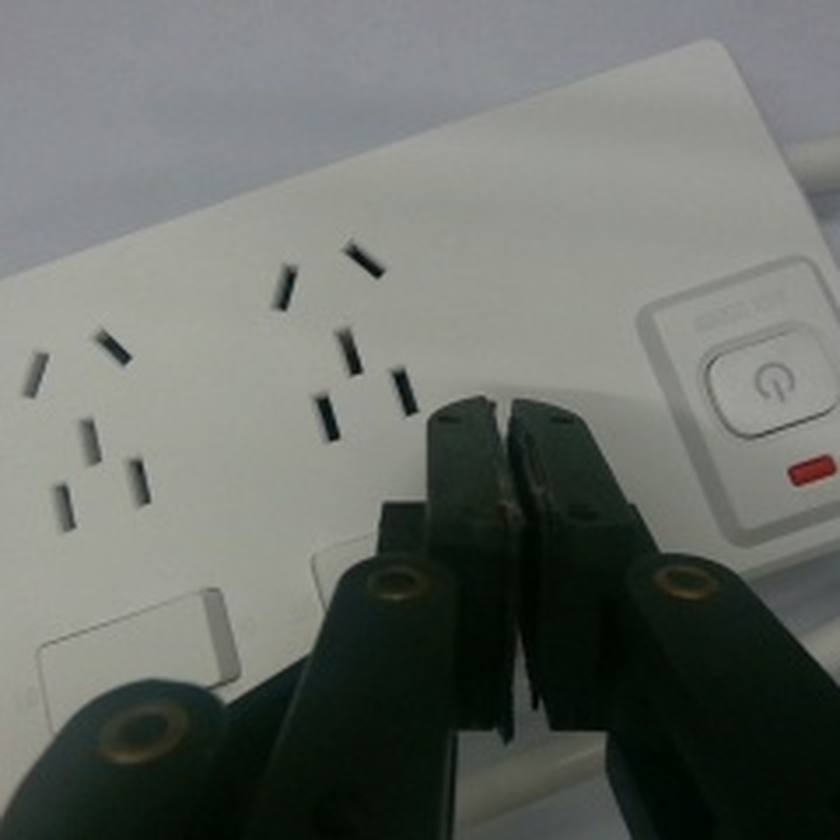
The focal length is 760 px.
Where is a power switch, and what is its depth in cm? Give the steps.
Location: (771, 379)
Opposite edges: (716, 402), (832, 364)
Apparent size = √((832 − 716)² + (402 − 364)²) = 122 px
Real size ≈ 1.8 cm
Depth = focal length × real size ÷ apparent size = 760 × 1.8 ÷ 122 = 11.2 cm
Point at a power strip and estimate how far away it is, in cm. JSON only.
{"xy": [33, 484], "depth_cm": 12.1}
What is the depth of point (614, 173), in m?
0.123
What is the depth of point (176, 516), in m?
0.117
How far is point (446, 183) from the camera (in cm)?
12.6
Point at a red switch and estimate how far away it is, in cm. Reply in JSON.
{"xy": [813, 470], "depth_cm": 10.7}
